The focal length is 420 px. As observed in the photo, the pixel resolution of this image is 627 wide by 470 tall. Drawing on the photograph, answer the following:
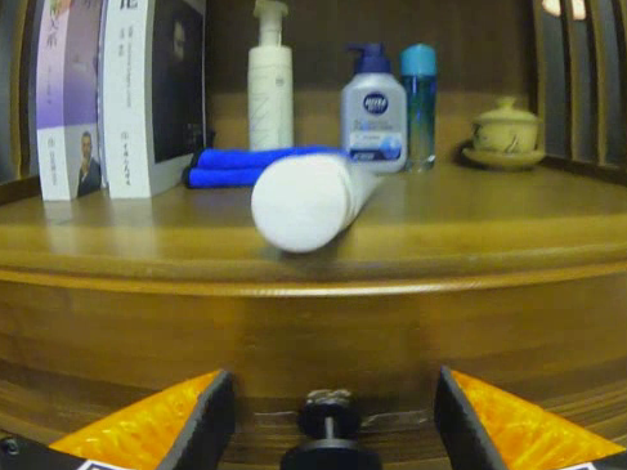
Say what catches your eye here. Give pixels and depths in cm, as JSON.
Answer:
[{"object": "white tube", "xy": [310, 202], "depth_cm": 15.1}, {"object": "countertop", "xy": [545, 227], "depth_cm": 19.1}, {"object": "folded blue cloth", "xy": [240, 162], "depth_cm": 33.0}, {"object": "slim blue bottle", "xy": [420, 103], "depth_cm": 38.9}, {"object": "squat dispenser", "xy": [374, 124], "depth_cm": 37.2}, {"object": "lidded cup", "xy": [505, 131], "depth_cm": 37.9}]

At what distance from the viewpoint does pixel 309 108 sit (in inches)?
18.96

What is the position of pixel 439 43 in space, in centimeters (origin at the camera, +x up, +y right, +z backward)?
(27.2, 15.3, -45.6)

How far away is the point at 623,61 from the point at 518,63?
8.16 inches

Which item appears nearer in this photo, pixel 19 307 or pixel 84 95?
pixel 19 307

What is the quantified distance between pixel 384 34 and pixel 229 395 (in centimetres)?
48.0

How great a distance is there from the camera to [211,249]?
0.17m

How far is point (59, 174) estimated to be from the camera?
285 mm

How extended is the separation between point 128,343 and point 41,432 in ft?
0.39

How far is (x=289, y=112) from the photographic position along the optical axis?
0.39 metres

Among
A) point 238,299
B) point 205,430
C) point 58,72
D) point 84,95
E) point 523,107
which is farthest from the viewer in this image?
point 523,107

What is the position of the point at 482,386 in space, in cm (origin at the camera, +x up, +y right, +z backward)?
(-6.2, 5.7, -13.0)

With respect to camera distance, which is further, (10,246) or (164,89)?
(164,89)

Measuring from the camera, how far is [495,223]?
0.20 metres

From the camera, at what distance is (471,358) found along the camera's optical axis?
0.16 metres

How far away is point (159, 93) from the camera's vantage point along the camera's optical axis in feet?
0.98

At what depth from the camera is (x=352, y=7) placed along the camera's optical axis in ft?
1.46

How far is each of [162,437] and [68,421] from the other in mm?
128
